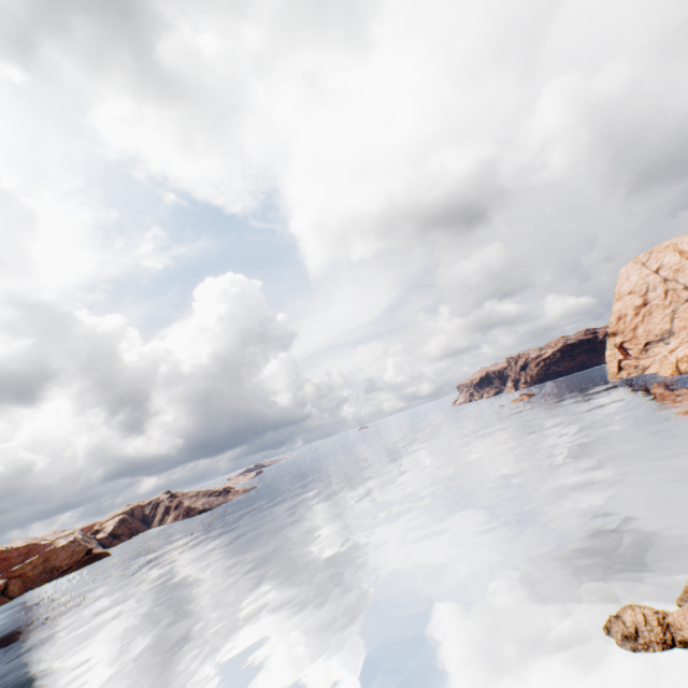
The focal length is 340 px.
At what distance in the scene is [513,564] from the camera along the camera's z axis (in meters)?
22.2

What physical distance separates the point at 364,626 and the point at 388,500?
2778cm

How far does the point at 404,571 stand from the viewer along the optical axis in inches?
1043

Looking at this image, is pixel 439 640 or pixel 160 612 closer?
pixel 439 640

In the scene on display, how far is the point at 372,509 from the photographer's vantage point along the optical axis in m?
46.9

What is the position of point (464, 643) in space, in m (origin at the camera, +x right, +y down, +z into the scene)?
(6.02, 14.89, 17.11)

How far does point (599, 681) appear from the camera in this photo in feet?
42.3

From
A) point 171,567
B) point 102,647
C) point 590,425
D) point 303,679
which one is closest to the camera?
point 303,679

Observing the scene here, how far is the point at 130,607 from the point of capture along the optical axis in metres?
41.4

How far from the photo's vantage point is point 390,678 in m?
16.5

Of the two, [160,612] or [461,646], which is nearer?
[461,646]

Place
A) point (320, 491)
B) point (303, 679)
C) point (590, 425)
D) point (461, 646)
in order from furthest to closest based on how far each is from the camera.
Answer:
point (320, 491)
point (590, 425)
point (303, 679)
point (461, 646)

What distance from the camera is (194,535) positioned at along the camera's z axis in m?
76.0

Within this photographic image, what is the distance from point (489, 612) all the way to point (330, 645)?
961cm

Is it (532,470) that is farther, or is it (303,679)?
(532,470)

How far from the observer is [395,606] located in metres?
22.3

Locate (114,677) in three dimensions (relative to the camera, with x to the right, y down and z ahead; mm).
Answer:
(-17378, 25274, 26047)

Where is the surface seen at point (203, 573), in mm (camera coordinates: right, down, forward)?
(-18275, 29898, 44812)

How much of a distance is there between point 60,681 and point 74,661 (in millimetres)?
3153

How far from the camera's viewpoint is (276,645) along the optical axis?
74.4ft

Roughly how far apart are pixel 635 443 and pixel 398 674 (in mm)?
34701

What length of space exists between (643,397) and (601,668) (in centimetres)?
5753

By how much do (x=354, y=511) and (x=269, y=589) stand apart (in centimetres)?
1901
